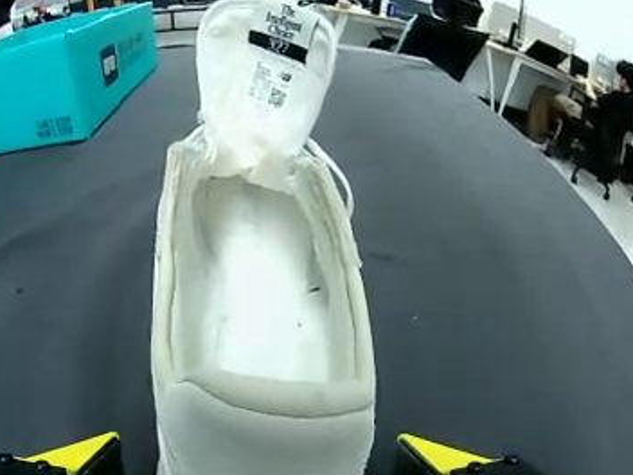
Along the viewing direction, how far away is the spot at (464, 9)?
164.6 cm.
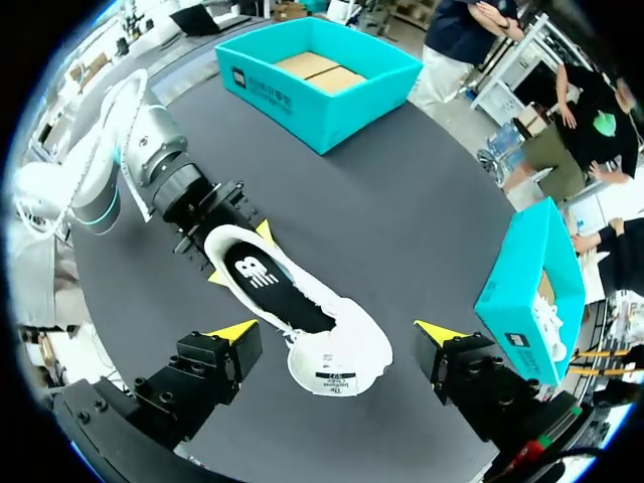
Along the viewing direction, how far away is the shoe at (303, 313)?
26.8 cm.
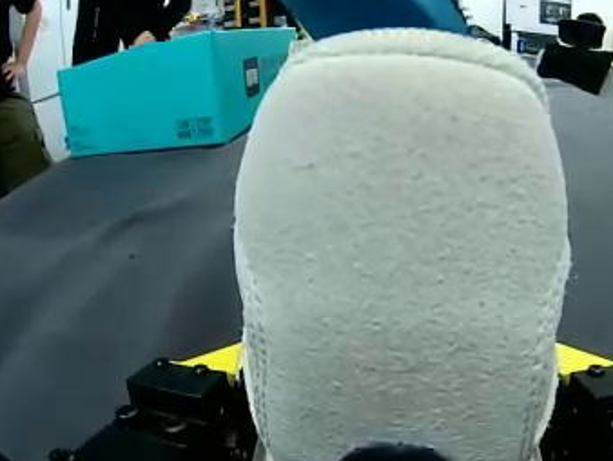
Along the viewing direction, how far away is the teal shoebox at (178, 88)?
43.3 cm.
